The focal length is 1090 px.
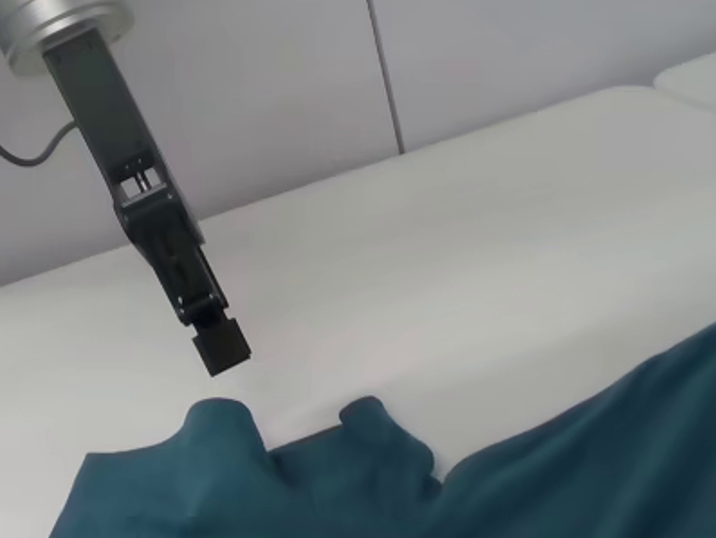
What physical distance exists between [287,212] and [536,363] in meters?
0.275

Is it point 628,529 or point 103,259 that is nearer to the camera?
point 628,529

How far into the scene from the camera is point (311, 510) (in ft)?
1.424

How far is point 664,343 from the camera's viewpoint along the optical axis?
49.5cm

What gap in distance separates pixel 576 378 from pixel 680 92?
344mm

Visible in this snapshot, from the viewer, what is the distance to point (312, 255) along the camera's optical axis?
66.0cm

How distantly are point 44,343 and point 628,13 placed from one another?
0.472 m

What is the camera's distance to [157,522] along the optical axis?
17.30 inches

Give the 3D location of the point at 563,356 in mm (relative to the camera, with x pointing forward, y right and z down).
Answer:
(502, 93, 40)

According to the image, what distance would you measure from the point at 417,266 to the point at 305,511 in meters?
0.215

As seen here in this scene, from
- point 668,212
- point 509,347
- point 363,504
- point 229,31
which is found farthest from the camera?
point 229,31

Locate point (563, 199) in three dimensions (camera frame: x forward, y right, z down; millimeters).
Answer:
(652, 121, -41)

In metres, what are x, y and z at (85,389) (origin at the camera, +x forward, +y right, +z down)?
(0.575, -0.144, 0.063)

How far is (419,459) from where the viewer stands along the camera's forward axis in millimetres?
448

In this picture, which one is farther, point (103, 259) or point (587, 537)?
point (103, 259)

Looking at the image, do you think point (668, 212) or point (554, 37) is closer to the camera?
point (668, 212)

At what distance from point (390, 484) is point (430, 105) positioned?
0.400 meters

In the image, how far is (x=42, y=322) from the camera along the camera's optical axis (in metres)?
0.661

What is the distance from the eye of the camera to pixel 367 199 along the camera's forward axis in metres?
0.720

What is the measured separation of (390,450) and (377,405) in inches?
1.37

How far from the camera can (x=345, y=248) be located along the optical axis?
65.8cm

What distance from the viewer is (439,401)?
492 millimetres

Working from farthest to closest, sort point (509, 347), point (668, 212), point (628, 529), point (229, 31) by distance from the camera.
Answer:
point (229, 31) → point (668, 212) → point (509, 347) → point (628, 529)
